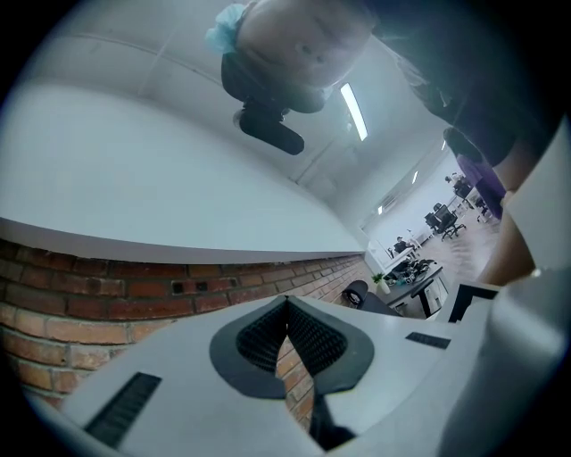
> nearer the camera? the spot at [321, 217] or the spot at [385, 221]
The spot at [321, 217] is the nearer one.
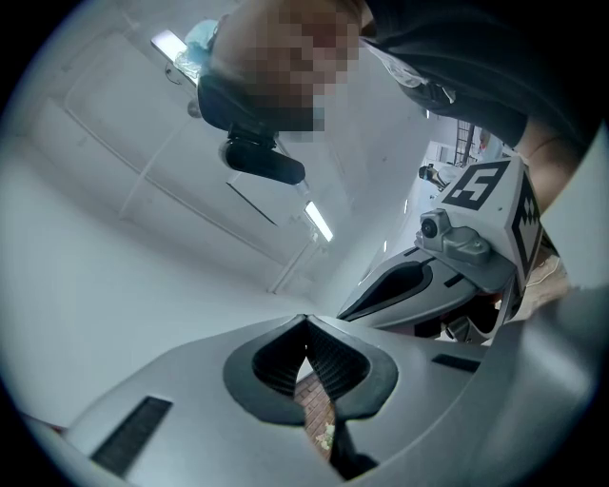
> nearer the camera? the spot at [353, 238] or the spot at [372, 285]
The spot at [372, 285] is the nearer one.
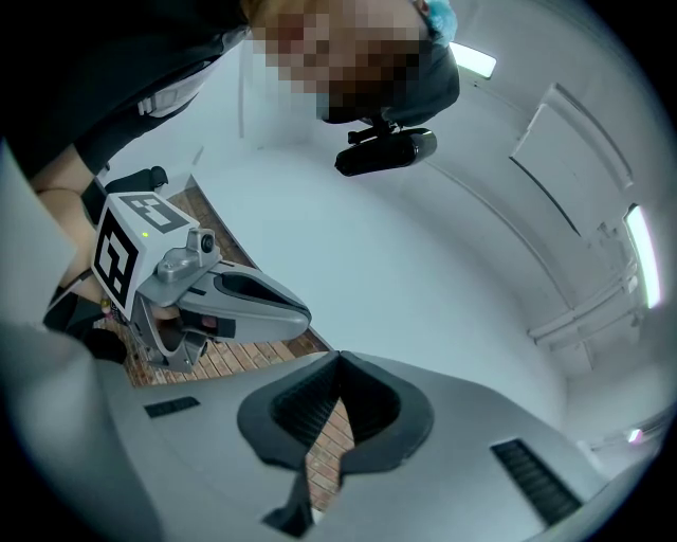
> nearer the camera? the spot at [282, 130] or the spot at [288, 232]
The spot at [288, 232] is the nearer one.
